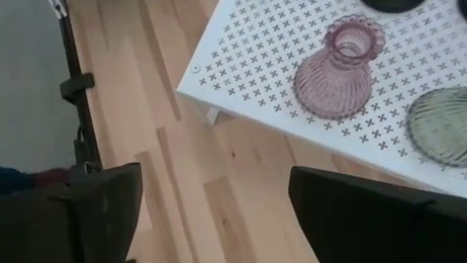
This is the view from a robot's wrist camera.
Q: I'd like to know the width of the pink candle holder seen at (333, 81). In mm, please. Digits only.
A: 56
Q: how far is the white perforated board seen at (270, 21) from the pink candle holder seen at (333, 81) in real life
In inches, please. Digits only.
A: 4.2
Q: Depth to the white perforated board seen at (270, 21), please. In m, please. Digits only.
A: 0.343
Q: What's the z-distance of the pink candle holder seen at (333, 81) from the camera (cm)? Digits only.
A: 27.2
